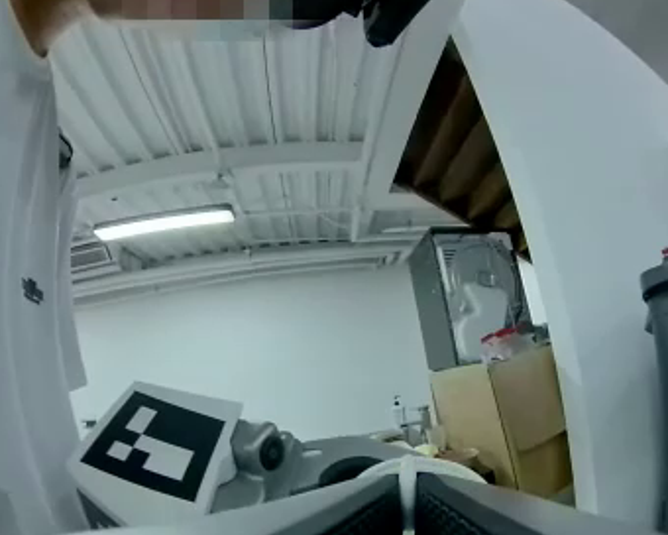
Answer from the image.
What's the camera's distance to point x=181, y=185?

2.765 metres

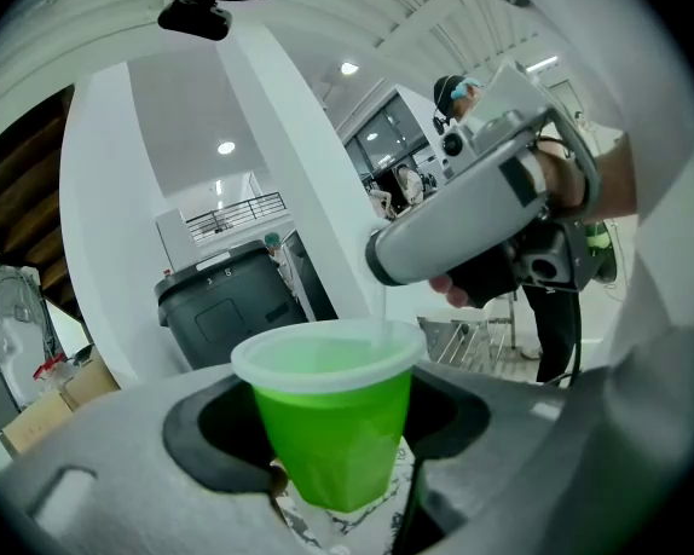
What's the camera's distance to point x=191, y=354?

0.525 metres

